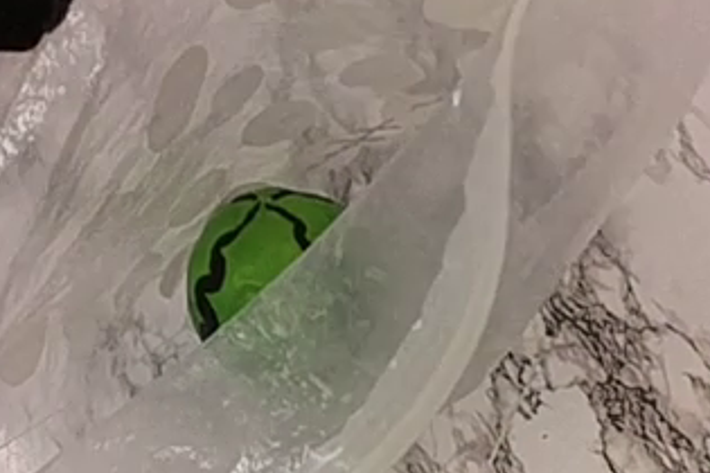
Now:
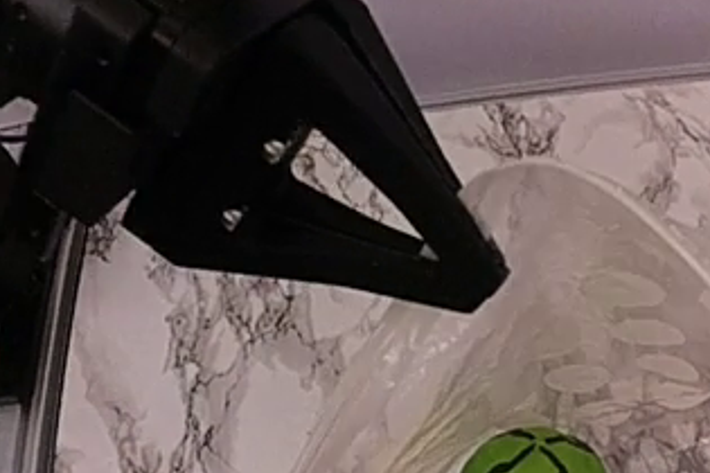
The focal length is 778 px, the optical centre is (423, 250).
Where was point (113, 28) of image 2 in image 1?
moved
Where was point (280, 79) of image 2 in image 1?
out of view
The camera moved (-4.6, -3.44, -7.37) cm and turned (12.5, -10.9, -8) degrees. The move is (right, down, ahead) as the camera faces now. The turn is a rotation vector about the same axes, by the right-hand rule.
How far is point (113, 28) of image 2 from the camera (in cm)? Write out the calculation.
Same point in image 1: it moved, so can't triangulate
Estimated depth ≈ 12.5 cm
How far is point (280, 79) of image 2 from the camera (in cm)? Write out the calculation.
Same point in image 1: out of view, so can't triangulate
Estimated depth ≈ 15.2 cm
